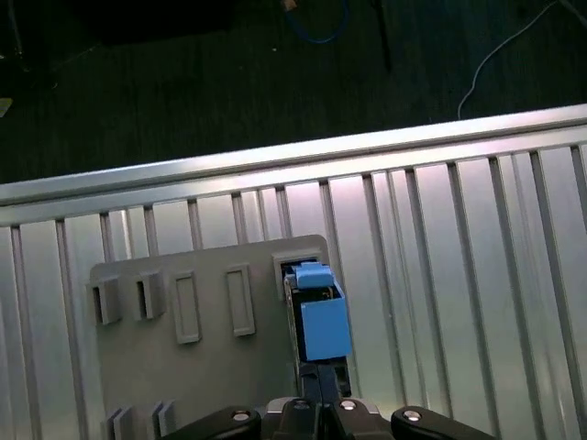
### Estimate the distance between the camera and the surface at x=94, y=182.
[A] 31.9 cm
[B] 56.7 cm
[A]

### Quick one: depth of the surface at x=20, y=18?
[A] 111.1 cm
[B] 392.1 cm
[C] 736.7 cm
[D] 208.7 cm
[A]

### Could you tell me how far apart the surface at x=355, y=368 and the surface at x=61, y=122 really are?
[A] 68.3 cm
[B] 39.0 cm
[C] 119.4 cm
[C]

### How far off is the surface at x=19, y=326 from whoever took this picture?
[A] 17.0 cm
[B] 31.2 cm
[C] 57.3 cm
[B]

### please estimate depth for the surface at x=504, y=401
[A] 32.3 cm
[B] 9.8 cm
[C] 17.8 cm
[D] 58.7 cm
[A]

### Distance from the surface at x=94, y=182 to the surface at x=20, y=18?
[A] 267.3 cm
[B] 119.5 cm
[C] 178.7 cm
[B]

